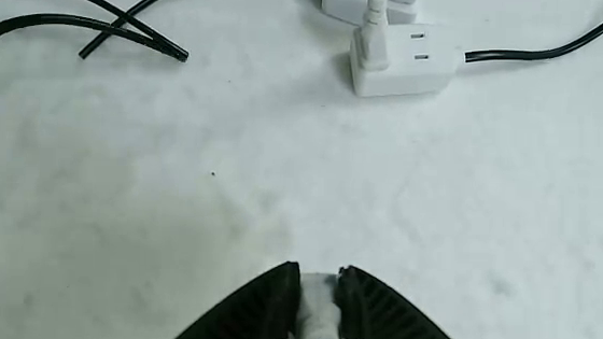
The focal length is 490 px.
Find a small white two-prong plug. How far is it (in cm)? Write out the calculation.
Location: (314, 320)
Edge pixels: (296, 325), (340, 325)
Apparent size = 340 - 296 = 44 px
Actual size ≈ 1.1 cm
Depth = focal length * actual size / apparent size = 490 * 1.1 / 44 = 12.2 cm
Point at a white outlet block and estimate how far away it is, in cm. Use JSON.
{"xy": [409, 61], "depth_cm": 23.1}
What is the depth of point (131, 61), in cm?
23.9
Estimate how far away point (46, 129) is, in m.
0.224
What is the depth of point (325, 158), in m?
0.234
